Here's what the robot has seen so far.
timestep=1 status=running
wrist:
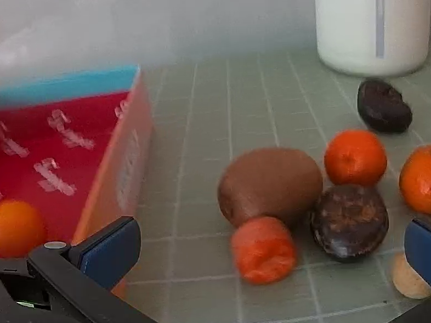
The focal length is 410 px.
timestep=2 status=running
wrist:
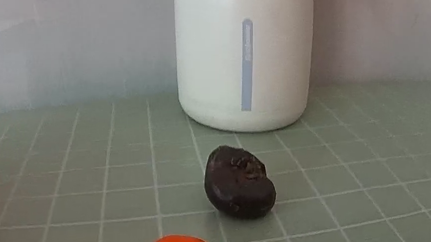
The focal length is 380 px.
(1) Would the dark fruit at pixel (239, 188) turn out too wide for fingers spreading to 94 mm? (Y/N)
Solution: N.
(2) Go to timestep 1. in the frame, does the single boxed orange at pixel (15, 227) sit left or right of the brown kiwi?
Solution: Left.
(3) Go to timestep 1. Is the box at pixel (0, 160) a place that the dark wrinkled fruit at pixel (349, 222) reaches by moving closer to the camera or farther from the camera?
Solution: Farther.
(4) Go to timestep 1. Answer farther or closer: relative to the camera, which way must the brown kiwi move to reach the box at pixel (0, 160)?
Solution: Farther.
